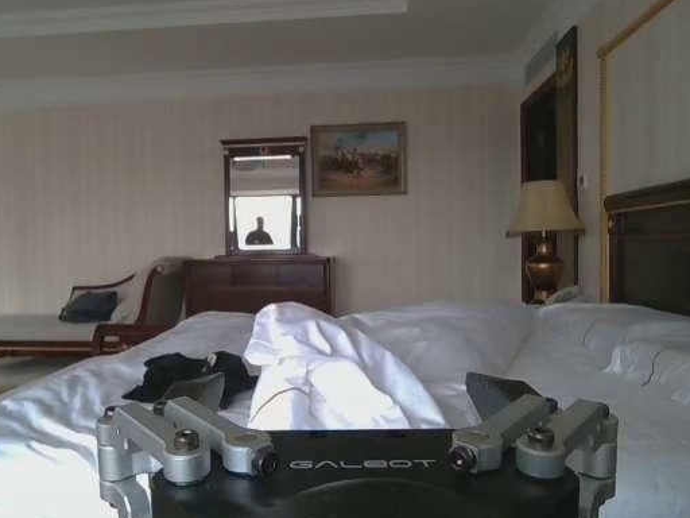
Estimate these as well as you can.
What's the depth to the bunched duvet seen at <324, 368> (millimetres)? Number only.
896

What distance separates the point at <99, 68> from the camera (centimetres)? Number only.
434.8

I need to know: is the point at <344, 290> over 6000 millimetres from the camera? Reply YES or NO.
NO

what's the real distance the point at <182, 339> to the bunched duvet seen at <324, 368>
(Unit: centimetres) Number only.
124.9

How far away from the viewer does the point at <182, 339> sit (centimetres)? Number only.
199.4

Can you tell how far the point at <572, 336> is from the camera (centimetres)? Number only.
211.1

